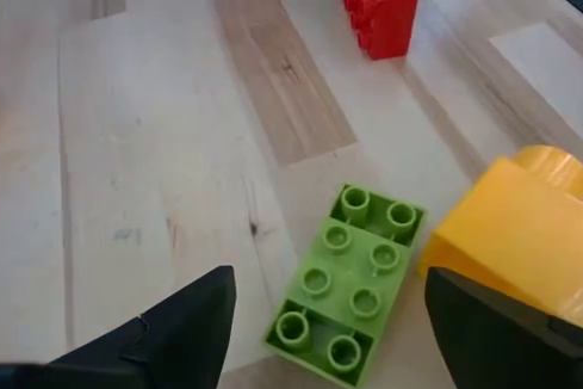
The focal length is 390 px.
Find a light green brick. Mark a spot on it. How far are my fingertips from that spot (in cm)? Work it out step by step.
Where the fingertips would meet: pixel (335, 286), depth ≈ 11.0 cm
Light green brick: pixel (345, 284), depth ≈ 11.9 cm
Ahead = object depth - fingertip depth = 11.9 - 11.0 = 0.9 cm
Right of the fingertips ≈ 0.4 cm
Down from the fingertips ≈ 0.1 cm
Straight-line distance = √(ahead² + right² + down²) = √(0.9² + 0.4² + 0.1²) = 1.0 cm
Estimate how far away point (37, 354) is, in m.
0.138
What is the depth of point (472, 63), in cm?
18.8
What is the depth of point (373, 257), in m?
0.121
